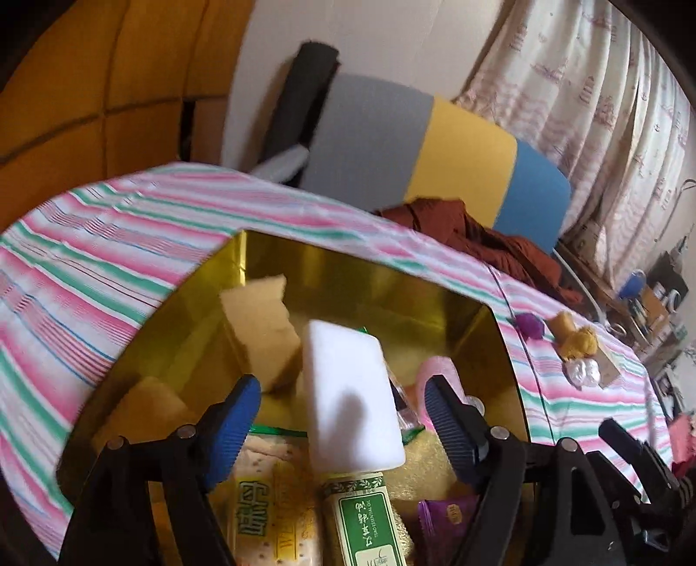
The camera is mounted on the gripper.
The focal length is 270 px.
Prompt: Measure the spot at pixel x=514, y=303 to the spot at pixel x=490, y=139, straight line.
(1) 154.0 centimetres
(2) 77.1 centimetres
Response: 2

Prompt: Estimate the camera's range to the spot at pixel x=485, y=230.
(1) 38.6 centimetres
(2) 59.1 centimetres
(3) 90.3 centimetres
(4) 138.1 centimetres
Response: 2

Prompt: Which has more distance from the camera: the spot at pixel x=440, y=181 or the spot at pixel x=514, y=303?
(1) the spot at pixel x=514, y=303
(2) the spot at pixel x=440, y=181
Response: 2

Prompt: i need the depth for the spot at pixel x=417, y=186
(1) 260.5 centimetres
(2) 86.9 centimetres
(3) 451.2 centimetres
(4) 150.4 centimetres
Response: 2

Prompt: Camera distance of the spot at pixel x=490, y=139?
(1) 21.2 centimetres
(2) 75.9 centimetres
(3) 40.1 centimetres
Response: 2

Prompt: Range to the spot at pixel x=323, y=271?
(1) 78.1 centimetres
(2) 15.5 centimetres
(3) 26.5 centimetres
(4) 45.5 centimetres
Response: 3

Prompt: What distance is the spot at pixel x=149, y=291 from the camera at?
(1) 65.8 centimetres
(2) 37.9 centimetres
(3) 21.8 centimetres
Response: 3

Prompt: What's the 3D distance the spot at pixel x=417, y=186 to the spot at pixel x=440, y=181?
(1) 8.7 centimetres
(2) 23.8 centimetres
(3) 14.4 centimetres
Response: 1

